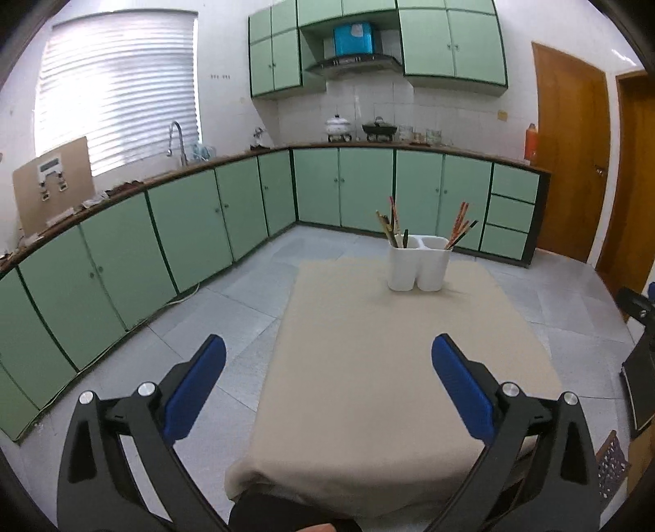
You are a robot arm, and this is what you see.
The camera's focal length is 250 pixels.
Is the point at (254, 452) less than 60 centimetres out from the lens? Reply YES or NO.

YES.

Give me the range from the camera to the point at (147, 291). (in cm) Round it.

119 centimetres.

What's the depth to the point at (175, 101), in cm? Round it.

142 centimetres.

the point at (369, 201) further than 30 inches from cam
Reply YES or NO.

YES.

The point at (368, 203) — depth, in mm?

2003 millimetres.

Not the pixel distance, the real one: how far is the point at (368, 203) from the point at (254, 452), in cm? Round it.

194 centimetres.

